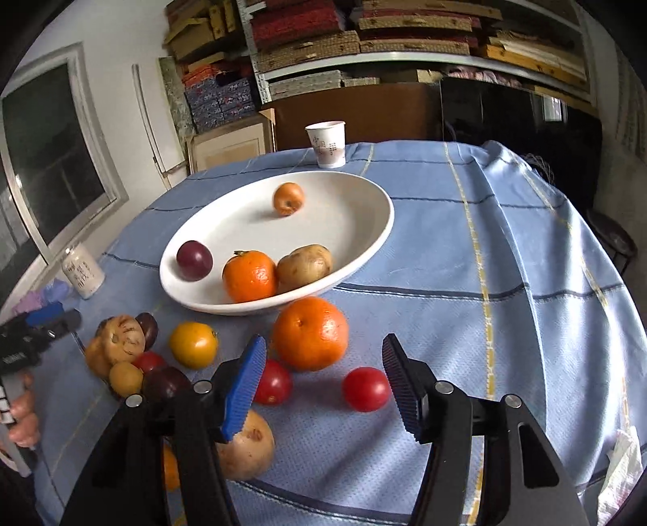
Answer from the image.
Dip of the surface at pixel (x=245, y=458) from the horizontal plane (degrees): 42
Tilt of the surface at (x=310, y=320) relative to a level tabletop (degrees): 16
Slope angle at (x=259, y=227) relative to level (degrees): 2
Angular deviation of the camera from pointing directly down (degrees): 50
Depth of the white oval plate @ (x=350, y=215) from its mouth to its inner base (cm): 3.5
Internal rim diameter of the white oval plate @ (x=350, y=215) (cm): 24.3
